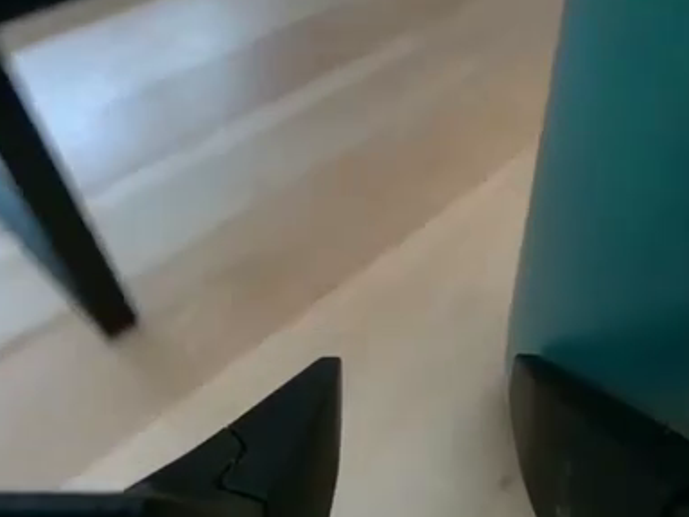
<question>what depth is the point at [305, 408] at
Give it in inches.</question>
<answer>Approx. 3.2 inches.</answer>
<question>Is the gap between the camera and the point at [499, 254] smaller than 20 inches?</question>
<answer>Yes.</answer>
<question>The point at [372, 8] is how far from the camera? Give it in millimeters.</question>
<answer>Approx. 313 millimeters.</answer>
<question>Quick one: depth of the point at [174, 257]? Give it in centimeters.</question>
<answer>Approx. 19.4 centimeters.</answer>
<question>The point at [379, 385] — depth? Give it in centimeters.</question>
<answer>Approx. 15.9 centimeters.</answer>
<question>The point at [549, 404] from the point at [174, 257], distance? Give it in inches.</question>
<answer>Approx. 5.6 inches.</answer>
